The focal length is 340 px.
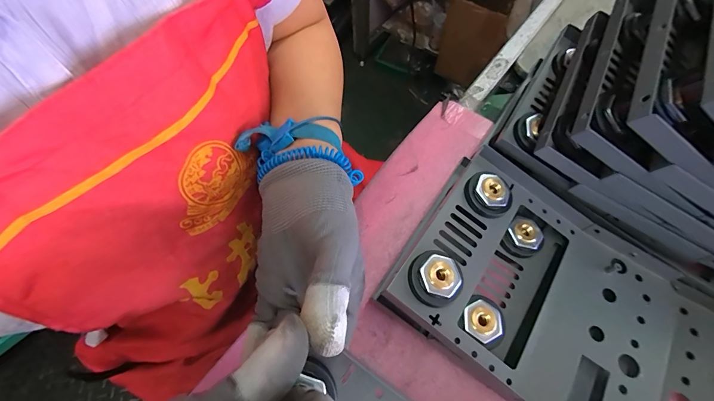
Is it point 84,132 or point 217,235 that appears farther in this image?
point 217,235

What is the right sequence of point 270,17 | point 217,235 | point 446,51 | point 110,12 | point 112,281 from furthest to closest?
point 446,51
point 270,17
point 217,235
point 112,281
point 110,12

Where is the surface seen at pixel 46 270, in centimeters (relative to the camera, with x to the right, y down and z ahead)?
(-17.7, 4.0, 19.4)

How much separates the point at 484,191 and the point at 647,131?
0.103 meters

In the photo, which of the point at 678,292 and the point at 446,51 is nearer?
the point at 678,292

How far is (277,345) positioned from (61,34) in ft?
0.598

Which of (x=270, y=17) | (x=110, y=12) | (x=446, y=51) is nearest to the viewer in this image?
(x=110, y=12)

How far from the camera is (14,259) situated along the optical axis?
0.182 meters

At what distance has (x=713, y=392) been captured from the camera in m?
0.240

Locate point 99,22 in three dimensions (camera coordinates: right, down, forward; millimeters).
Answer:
(-132, -91, 173)

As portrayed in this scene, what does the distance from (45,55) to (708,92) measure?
1.057 ft

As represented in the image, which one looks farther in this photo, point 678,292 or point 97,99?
point 678,292

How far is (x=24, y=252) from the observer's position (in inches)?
7.22

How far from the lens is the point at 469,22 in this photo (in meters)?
1.058

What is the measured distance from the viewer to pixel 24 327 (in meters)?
0.204

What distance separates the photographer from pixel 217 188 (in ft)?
0.768

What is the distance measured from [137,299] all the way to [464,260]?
235 mm

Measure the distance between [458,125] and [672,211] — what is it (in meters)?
0.189

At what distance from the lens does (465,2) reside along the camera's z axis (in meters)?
1.042

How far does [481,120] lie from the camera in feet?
1.188

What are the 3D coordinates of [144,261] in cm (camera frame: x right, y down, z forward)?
(-13.9, 4.0, 22.1)

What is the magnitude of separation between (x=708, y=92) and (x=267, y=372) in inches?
9.91

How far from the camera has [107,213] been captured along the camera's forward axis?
7.70 inches
